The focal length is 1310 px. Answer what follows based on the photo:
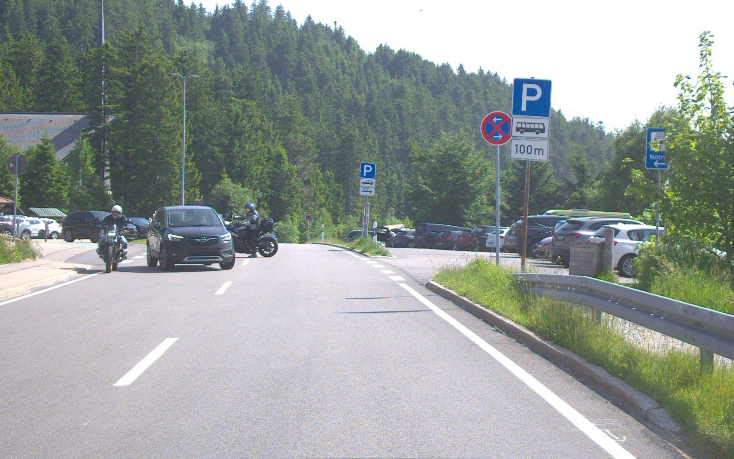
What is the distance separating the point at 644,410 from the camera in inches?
379

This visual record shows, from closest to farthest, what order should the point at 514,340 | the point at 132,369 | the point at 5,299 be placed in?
the point at 132,369 < the point at 514,340 < the point at 5,299

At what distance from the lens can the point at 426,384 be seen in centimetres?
1129

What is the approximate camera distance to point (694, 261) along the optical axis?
2120 centimetres

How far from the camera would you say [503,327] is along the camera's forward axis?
650 inches

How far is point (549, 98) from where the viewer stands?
66.1 feet

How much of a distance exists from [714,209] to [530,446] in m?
16.0

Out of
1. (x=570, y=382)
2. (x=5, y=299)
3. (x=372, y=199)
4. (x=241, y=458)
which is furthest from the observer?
(x=372, y=199)

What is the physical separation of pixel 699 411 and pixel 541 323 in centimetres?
587

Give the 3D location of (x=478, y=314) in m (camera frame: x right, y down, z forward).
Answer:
(1.63, 1.27, 18.77)

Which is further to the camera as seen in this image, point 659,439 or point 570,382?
point 570,382

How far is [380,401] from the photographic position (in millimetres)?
10264

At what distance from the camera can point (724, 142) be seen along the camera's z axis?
2293 cm

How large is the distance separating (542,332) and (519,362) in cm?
188

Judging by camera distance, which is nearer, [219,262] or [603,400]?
[603,400]

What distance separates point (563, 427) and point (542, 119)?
454 inches

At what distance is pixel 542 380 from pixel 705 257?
1069 centimetres

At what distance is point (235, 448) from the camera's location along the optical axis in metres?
8.24

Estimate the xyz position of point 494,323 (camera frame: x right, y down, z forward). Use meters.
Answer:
(1.71, 1.28, 17.25)

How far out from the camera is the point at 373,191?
166 feet

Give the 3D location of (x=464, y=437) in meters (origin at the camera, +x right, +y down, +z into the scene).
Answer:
(0.67, 1.41, 8.78)

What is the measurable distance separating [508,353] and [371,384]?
2.80 metres

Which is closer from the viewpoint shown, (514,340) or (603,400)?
(603,400)
